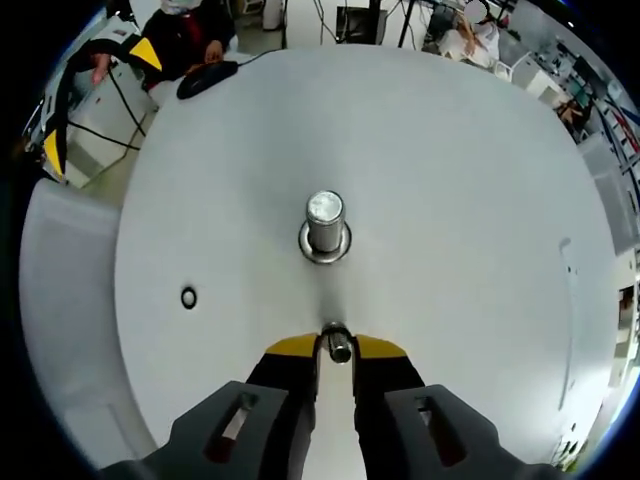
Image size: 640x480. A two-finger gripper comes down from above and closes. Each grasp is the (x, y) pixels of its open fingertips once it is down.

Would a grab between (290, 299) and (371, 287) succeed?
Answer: No

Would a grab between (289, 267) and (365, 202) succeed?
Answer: Yes

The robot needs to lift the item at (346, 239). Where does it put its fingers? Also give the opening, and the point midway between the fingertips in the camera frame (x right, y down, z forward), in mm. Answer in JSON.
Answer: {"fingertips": [[287, 234], [363, 228]], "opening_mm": 45, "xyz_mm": [-1, -8, 124]}

